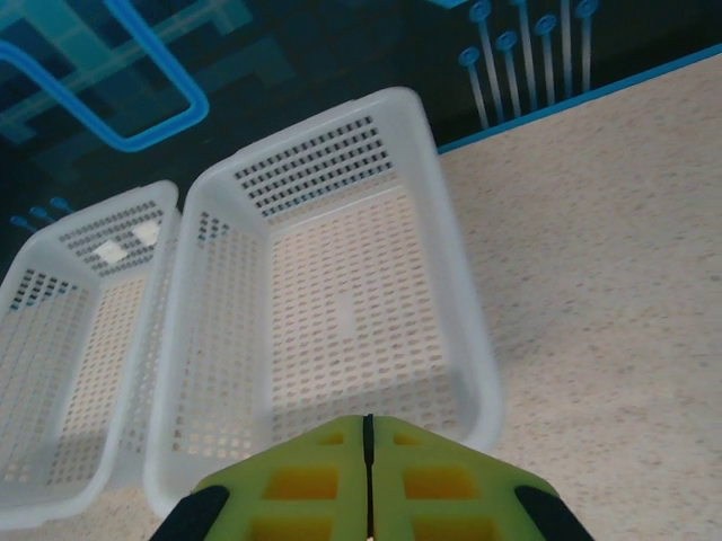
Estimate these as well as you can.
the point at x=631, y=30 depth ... 423 mm
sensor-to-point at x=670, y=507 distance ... 277 mm
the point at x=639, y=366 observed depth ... 321 mm
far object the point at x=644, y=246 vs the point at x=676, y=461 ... The point at x=644, y=246
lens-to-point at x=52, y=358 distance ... 548 mm
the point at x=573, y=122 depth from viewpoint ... 450 mm
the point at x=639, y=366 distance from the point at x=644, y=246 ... 104 mm
